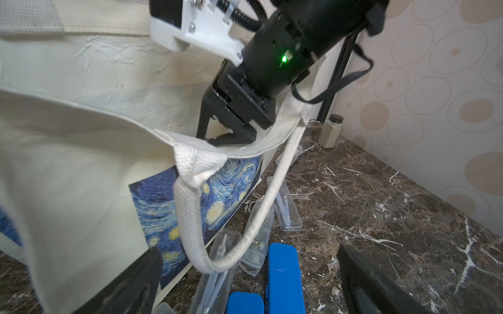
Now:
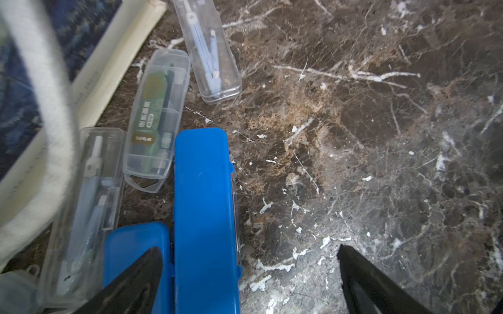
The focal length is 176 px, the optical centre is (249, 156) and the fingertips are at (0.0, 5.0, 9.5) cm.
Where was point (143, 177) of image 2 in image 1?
[247, 265]
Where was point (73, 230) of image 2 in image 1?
[207, 288]
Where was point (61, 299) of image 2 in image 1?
out of view
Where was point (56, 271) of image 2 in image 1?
[195, 310]
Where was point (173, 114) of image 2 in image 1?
[266, 232]
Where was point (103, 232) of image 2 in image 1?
[226, 292]
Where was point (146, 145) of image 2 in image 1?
[254, 245]
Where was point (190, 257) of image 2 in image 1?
out of view
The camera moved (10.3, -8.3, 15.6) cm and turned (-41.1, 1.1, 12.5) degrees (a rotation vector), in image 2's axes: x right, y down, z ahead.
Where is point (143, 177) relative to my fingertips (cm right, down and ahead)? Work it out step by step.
Same point in image 1: (247, 265)
Lens distortion: small
Without the rotation = (247, 265) rotated by (41.1, -1.1, -12.5) degrees = (251, 127)
Shift in x = 251 - 143 = 108 px
Pixels from centre = 251 - 249 = 2 px
Depth = (focal length * move right - pixels from centre * move ahead) / shift = (176 * 10.3 - 2 * 15.6) / 108 = (1812.8 - 31.2) / 108 = 1781.6 / 108 = 16.5 cm
Right of the camera = (x - centre x) * depth / focal length = (143 - 249) * 16.5 / 176 = -9.9 cm
Down from the camera = (y - centre y) * depth / focal length = (177 - 156) * 16.5 / 176 = 2.0 cm
From the fingertips = (right, down, depth) - fingertips = (-9.9, 2.0, 16.5) - (0.0, 5.0, 9.5) = (-9.9, -3.0, 7.0) cm
Is that point where the fingertips would close? no
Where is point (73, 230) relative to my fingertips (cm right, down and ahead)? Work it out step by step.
Same point in image 1: (207, 288)
Lens distortion: small
Without the rotation = (207, 288) rotated by (41.1, -1.1, -12.5) degrees = (224, 149)
Shift in x = 224 - 73 = 151 px
Pixels from centre = 224 - 249 = -25 px
Depth = (focal length * move right - pixels from centre * move ahead) / shift = (176 * 10.3 - (-25) * 15.6) / 151 = (1812.8 - (-390)) / 151 = 2202.8 / 151 = 14.6 cm
Right of the camera: about -14.6 cm
Down from the camera: about 5.8 cm
From the fingertips = (right, down, depth) - fingertips = (-14.6, 5.8, 14.6) - (0.0, 5.0, 9.5) = (-14.6, 0.8, 5.1) cm
Is that point where the fingertips would close? no
